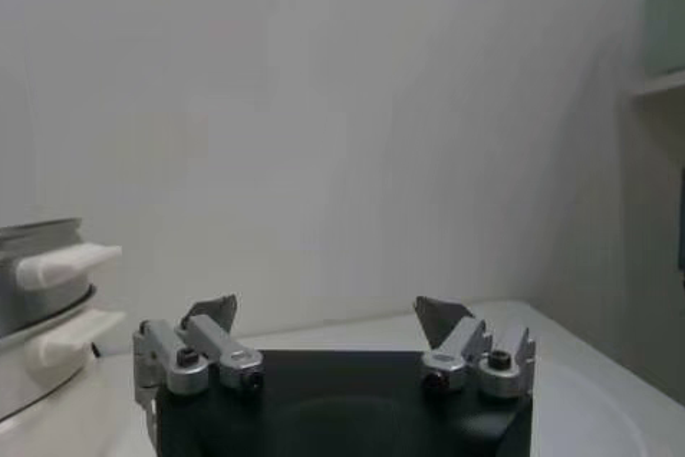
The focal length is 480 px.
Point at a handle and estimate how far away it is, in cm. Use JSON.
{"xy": [52, 269], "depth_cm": 34.1}
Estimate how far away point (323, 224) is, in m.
0.673
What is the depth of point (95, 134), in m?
0.674
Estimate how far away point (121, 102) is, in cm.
66.6
